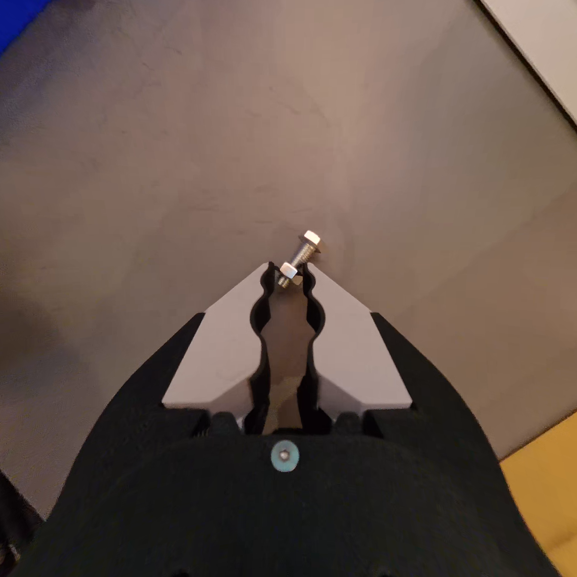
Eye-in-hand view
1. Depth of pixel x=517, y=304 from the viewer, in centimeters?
16.3 centimeters.
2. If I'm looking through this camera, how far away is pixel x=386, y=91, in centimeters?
16.0 centimeters.
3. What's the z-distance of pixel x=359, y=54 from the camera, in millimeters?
159 millimeters.
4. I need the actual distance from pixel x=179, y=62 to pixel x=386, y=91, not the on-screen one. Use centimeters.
14.1 centimeters.
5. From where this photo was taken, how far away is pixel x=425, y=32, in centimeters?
15.6 centimeters.
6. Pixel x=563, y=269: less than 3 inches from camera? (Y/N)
N.
